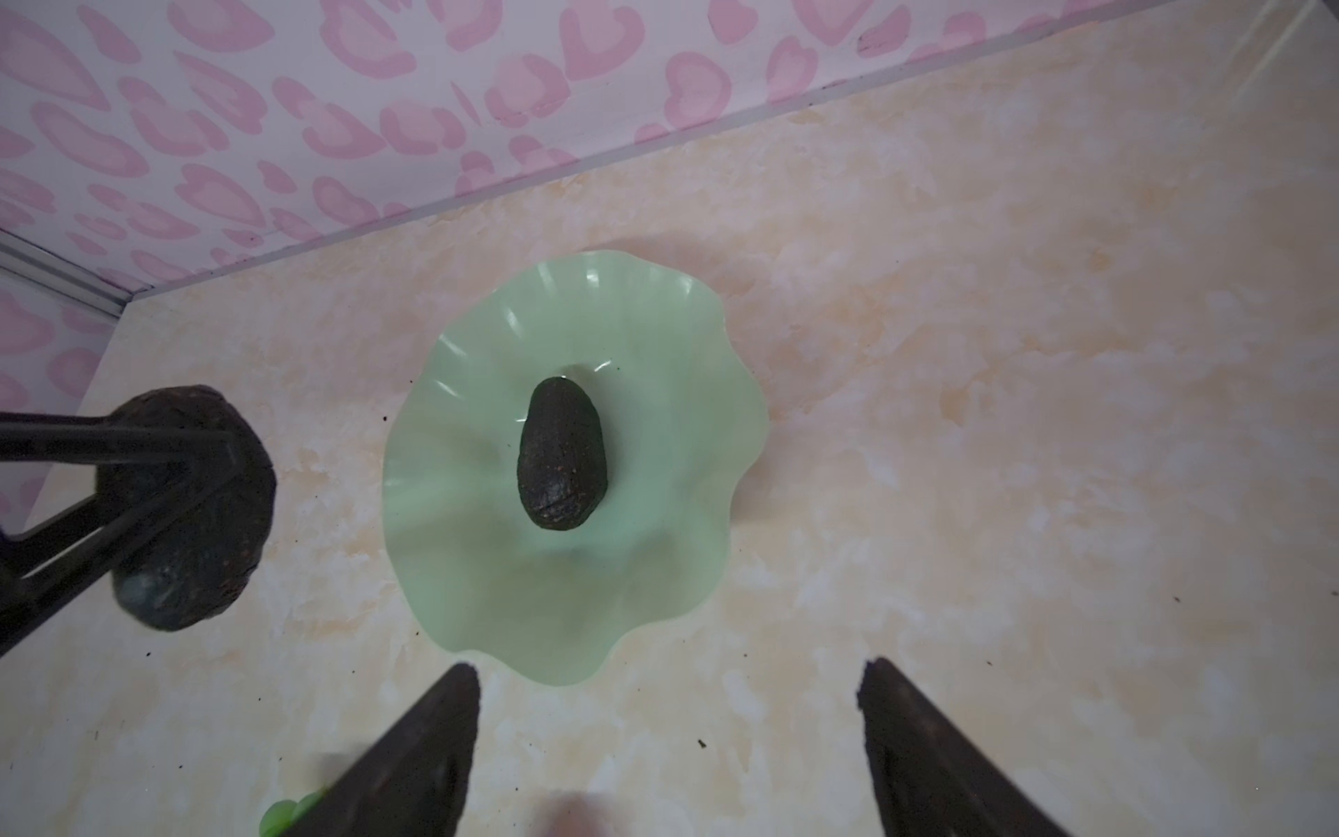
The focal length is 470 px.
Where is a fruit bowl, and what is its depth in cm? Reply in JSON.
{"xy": [527, 594], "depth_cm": 26.1}
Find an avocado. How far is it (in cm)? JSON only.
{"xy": [560, 463], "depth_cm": 26.3}
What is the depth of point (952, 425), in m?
0.257
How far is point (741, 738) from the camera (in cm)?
23.7
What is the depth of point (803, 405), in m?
0.285
